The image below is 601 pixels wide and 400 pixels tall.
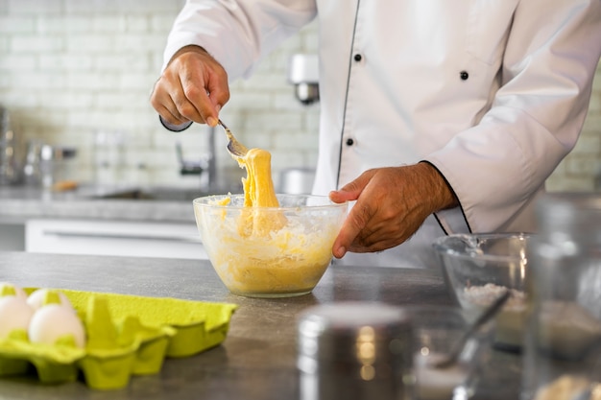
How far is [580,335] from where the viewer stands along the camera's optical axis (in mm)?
733

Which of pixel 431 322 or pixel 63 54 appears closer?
pixel 431 322

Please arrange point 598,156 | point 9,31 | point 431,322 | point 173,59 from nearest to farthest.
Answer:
point 431,322
point 173,59
point 598,156
point 9,31

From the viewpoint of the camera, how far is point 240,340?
0.96 meters

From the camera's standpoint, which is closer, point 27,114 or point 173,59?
point 173,59

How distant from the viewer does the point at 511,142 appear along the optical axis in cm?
151

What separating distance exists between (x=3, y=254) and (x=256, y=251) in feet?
2.17

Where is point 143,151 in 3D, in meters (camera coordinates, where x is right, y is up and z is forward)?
(-0.65, 0.20, 3.31)

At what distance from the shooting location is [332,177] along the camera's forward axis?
183 cm

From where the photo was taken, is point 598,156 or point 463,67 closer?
point 463,67

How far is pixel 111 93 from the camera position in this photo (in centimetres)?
331

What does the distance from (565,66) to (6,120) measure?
2452 mm

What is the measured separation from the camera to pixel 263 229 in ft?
3.91

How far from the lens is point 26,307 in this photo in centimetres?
87

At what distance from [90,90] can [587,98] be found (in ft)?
7.43

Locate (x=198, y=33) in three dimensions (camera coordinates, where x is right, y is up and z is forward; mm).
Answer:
(-219, 358, 1712)

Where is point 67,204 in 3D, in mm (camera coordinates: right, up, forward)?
(-787, -16, 2703)

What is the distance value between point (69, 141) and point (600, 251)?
2973 mm

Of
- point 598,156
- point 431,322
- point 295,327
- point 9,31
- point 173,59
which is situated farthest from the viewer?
point 9,31

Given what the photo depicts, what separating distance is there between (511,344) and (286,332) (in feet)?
0.90

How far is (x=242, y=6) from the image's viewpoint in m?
1.90

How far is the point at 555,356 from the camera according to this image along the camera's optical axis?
2.29 ft

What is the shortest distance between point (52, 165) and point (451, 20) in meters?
2.11
